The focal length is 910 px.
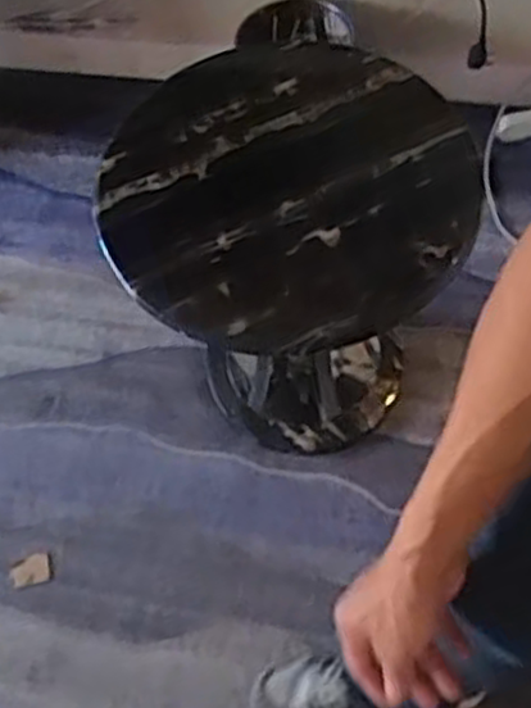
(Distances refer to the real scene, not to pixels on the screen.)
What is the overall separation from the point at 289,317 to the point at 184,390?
666mm

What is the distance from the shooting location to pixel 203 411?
5.571ft

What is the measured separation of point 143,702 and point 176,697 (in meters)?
0.052

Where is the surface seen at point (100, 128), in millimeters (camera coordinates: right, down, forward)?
(-385, -526, 2074)

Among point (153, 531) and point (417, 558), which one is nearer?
point (417, 558)

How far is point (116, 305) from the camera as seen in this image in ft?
5.957

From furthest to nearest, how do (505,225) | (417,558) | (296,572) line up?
(505,225) → (296,572) → (417,558)

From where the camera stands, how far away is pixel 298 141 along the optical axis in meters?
1.217

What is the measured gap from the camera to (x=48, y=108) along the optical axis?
6.756 feet

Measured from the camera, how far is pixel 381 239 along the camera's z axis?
1133 millimetres

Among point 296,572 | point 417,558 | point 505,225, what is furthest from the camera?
point 505,225

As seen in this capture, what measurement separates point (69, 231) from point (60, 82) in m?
0.430

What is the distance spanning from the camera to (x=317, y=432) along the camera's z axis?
1612mm

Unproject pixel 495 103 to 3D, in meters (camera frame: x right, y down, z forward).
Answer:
(0.465, -0.508, 1.829)

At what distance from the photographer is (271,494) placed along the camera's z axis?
1598 millimetres

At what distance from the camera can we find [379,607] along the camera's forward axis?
651 mm

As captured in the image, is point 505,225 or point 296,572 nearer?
point 296,572

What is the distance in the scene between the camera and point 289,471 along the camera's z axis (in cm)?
161.1

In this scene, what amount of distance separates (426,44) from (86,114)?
797 mm

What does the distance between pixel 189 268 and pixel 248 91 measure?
0.965 ft

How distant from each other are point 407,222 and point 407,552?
0.595 metres

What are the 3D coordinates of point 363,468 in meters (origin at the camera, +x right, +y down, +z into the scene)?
(0.164, 0.189, 1.599)

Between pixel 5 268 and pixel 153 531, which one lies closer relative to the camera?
pixel 153 531
